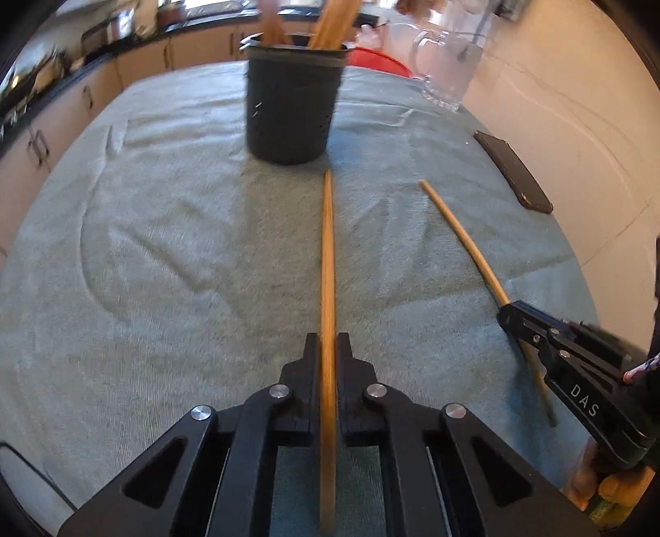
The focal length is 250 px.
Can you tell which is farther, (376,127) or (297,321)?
(376,127)

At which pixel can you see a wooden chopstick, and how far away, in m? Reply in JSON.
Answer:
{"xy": [328, 256], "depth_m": 0.152}

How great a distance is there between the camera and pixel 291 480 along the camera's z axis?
0.301 ft

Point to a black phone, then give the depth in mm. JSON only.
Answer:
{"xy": [514, 172], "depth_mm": 265}

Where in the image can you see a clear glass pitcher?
(448, 62)

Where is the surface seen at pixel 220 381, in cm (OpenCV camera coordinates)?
(-5.4, 5.3, 11.1)

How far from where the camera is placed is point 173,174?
0.567 ft

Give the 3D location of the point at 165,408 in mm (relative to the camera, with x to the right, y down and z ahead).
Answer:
(-83, 68, 97)

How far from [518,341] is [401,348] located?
10.3 centimetres

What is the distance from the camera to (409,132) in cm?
26.0

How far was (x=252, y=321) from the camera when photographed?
12.9cm

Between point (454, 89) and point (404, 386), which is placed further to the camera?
point (454, 89)

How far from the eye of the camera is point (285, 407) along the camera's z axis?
0.071 meters

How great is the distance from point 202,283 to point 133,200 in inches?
4.26

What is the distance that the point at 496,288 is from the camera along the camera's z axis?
16.1 centimetres

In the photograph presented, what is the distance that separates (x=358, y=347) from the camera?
5.17 inches

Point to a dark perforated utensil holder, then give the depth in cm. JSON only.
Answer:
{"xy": [291, 103], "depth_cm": 14.5}

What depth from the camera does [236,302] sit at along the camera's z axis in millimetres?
133

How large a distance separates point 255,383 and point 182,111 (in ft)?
1.035

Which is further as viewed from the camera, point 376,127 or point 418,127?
point 418,127

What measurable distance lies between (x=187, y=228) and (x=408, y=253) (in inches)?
5.98
